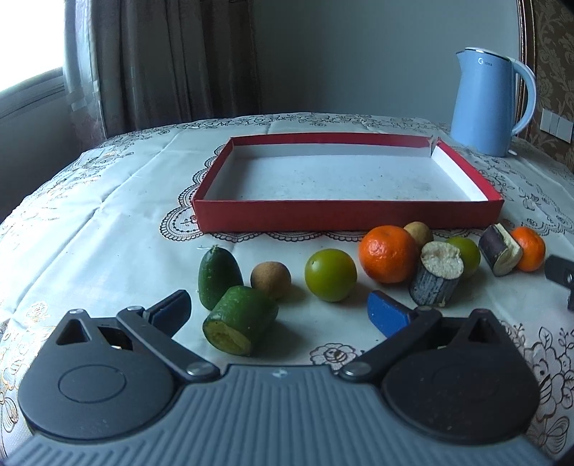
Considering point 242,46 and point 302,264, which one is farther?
point 242,46

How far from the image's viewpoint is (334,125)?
52.8 cm

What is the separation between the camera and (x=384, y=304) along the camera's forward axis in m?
0.117

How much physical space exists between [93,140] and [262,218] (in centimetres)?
75.2

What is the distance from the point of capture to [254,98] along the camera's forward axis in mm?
1265

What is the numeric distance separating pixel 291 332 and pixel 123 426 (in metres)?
0.125

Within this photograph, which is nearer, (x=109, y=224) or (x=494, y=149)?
(x=109, y=224)

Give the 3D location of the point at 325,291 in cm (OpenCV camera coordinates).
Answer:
(2.8, 3.9, 16.0)

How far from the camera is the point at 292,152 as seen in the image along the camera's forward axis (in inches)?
14.68

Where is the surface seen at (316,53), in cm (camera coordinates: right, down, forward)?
(16.4, -79.6, 103.1)

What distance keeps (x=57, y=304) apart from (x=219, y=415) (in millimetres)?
215

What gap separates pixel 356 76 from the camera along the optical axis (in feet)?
3.350

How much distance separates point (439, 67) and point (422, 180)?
36.64 inches

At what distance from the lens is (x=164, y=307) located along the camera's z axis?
0.358 ft

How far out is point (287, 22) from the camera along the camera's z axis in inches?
38.89

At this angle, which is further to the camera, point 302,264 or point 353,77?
point 353,77

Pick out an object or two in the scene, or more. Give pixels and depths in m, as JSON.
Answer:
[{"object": "green fruit", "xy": [330, 274], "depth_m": 0.158}, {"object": "curtain", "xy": [161, 61], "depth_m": 0.715}, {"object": "brown longan", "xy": [270, 280], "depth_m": 0.167}, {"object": "tangerine", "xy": [389, 253], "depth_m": 0.164}, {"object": "shallow red box", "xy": [344, 214], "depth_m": 0.217}]

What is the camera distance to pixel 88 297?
0.172 meters
